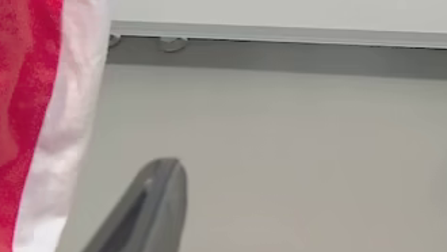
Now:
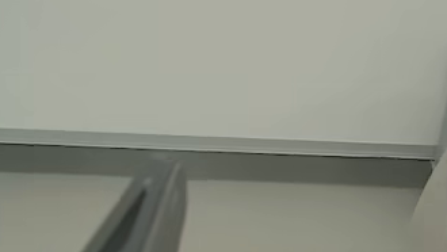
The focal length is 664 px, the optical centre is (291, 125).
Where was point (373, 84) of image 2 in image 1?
out of view
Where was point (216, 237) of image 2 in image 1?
[406, 131]
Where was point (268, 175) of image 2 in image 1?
out of view
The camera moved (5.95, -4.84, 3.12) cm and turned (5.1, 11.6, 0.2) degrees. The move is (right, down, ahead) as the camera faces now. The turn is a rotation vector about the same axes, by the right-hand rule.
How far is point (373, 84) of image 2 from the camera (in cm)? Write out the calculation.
Match in image 1: out of view, so can't triangulate
Depth ≈ 69.3 cm
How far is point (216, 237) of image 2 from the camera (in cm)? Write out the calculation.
Match in image 1: (406, 131)
Lens distortion: small
Without the rotation = (406, 131) rotated by (-5.1, -11.6, -0.2) degrees = (271, 190)
Disparity in x = 271 - 216 = 55 px
Pixels from centre = 271 - 291 = -20 px
Depth = (focal length * move right - pixels from centre * move ahead) / disparity = (664 * 5.95 - (-20) * 3.12) / 55 = (3950.8 - (-62.4)) / 55 = 4013.2 / 55 = 73.0 cm
